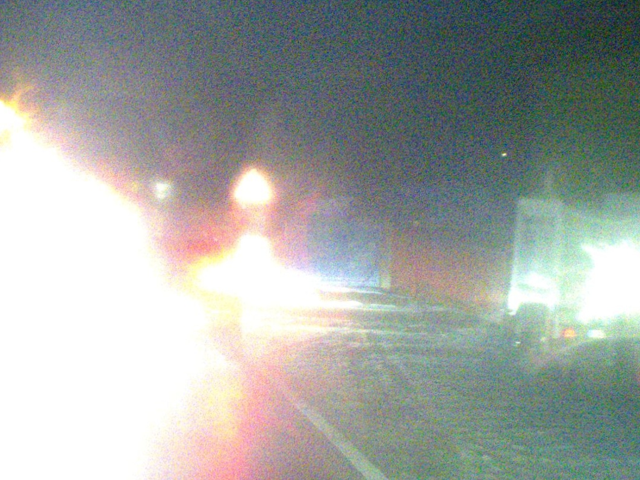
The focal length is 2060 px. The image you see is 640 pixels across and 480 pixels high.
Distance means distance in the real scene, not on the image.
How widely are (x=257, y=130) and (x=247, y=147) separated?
490 millimetres

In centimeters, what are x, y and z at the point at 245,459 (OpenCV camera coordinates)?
(-52, 153, 1444)

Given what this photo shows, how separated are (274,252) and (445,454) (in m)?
38.3

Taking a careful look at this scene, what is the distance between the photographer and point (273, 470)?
13776mm

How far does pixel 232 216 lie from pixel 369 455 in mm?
38543

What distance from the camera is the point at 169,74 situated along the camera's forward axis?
174ft

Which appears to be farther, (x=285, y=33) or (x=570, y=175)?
(x=285, y=33)

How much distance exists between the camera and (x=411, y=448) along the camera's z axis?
50.6 feet

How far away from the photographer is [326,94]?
174 feet

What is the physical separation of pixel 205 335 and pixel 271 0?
29.5 m

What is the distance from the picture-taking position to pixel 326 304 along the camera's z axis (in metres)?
53.3

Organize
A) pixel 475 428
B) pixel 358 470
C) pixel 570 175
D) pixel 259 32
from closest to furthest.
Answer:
pixel 358 470 → pixel 475 428 → pixel 570 175 → pixel 259 32

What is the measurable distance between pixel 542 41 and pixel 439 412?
20.5 metres

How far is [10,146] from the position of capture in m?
52.8

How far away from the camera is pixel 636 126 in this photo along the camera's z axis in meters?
34.9

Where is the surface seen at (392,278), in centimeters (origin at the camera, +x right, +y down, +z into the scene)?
(186, 99, 5323)

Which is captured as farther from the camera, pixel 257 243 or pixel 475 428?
pixel 257 243

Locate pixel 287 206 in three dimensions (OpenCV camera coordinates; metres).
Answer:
(-0.83, -0.87, 53.24)

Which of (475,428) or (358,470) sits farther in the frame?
(475,428)

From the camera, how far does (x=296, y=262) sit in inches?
2097

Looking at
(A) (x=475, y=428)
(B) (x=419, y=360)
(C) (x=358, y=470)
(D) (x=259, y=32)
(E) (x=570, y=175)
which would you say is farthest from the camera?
(D) (x=259, y=32)

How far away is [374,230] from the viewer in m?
53.2

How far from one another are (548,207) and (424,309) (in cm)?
1632
